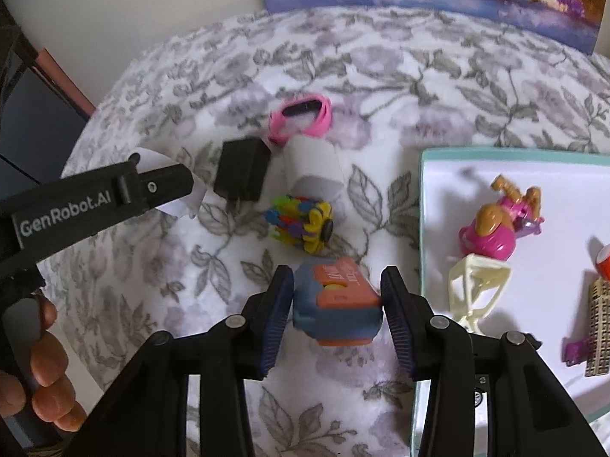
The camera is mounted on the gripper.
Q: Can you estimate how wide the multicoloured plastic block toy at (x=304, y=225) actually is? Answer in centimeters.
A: 3.4 centimeters
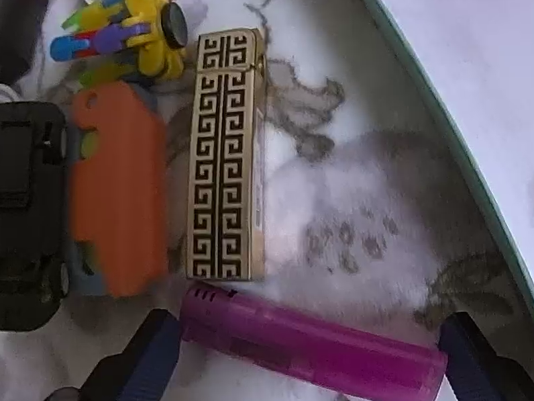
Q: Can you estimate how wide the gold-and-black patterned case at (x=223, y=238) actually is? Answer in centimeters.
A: 2.2 centimeters
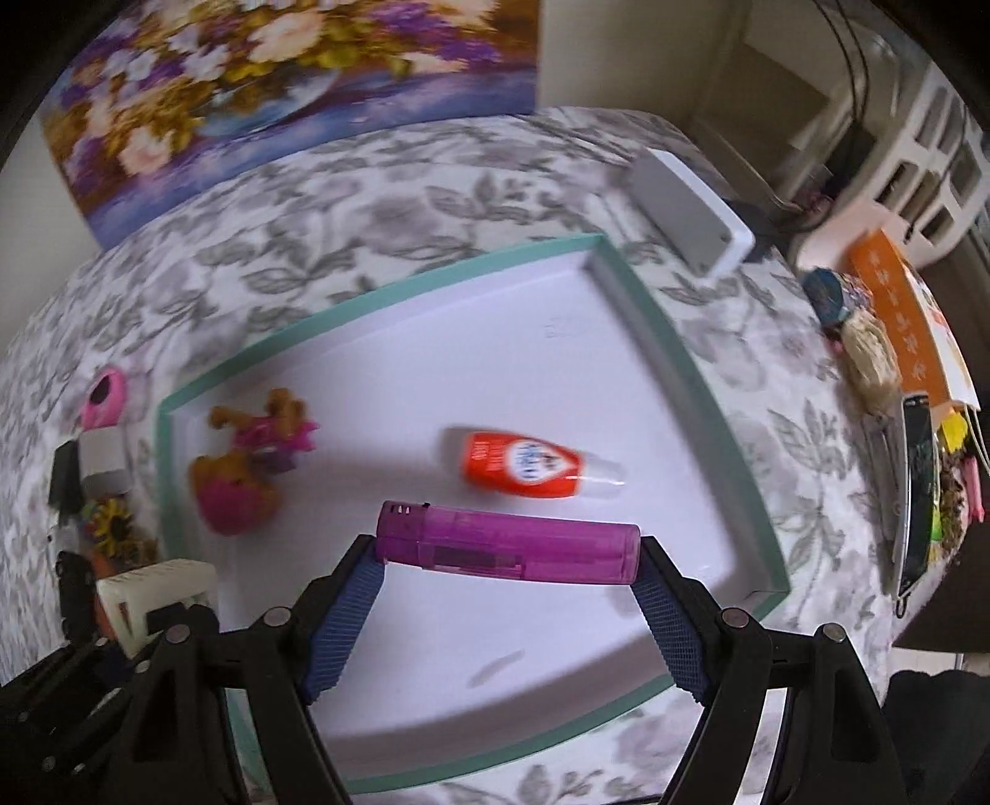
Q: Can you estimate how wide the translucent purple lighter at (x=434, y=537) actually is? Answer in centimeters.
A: 1.8 centimeters
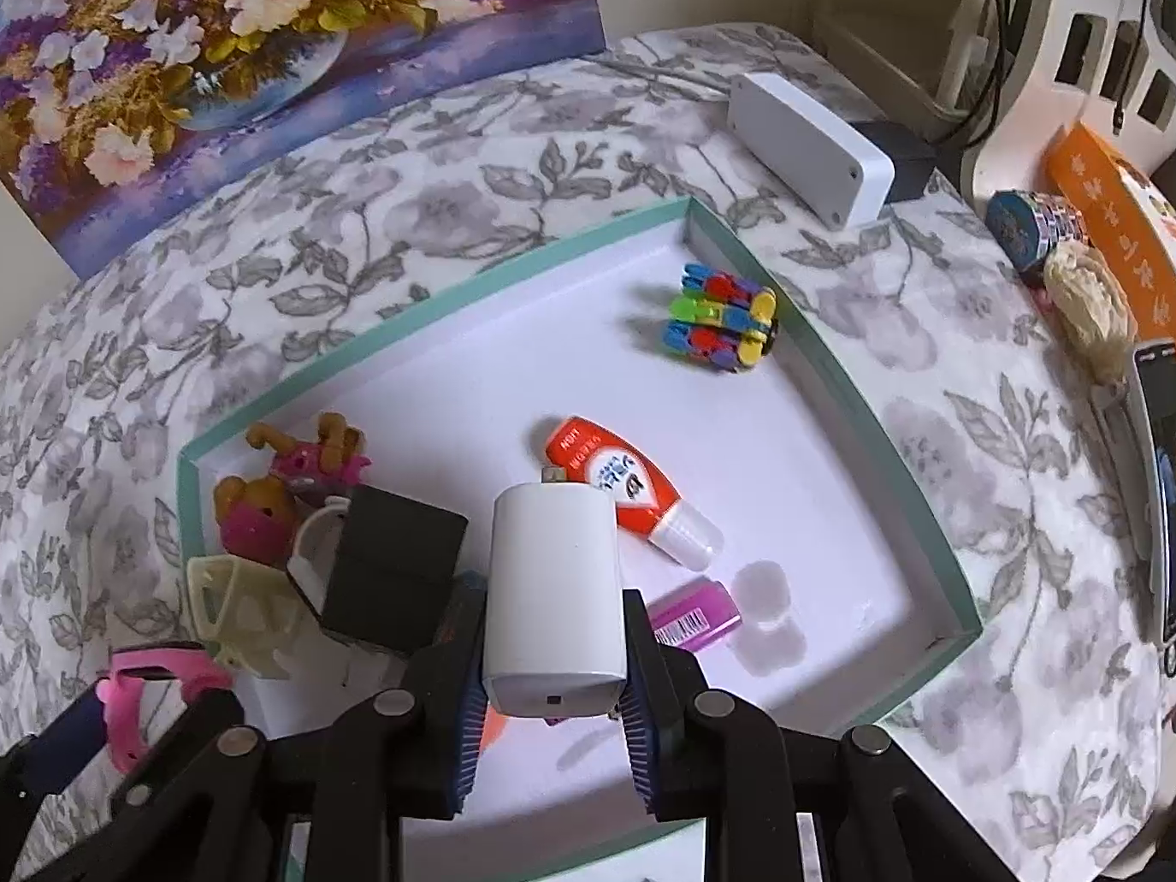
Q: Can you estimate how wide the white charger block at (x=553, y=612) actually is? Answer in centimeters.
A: 2.6 centimeters
